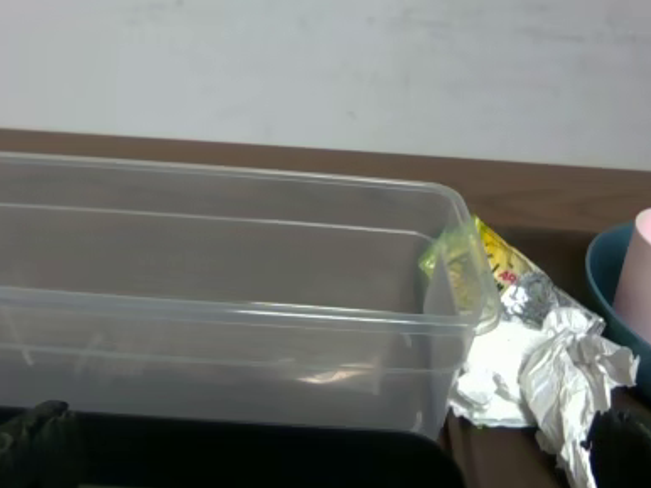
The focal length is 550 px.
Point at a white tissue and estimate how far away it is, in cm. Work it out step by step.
Pixel: (540, 377)
Edges: (541, 446), (621, 346)
Span in pixels = sqrt((621 - 541)^2 + (446 - 346)^2) = 128 px
Real span ≈ 6.6 cm
Depth = focal length * real span / span in pixels = 550 * 6.6 / 128 = 28.4 cm
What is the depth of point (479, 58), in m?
0.564
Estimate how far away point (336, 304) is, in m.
0.373
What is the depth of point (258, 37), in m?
0.552
